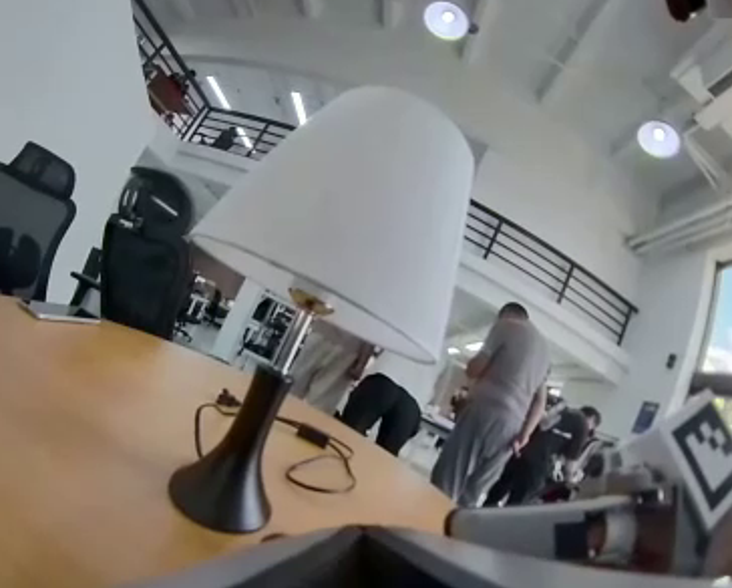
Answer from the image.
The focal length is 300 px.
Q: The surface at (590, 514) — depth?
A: 0.095m
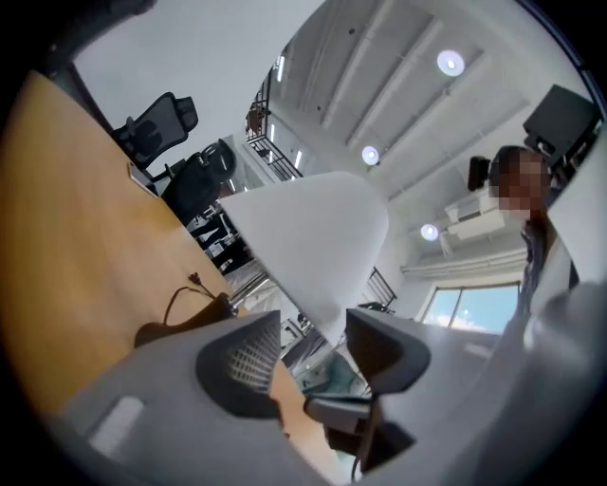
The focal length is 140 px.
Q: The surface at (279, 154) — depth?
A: 4.575m
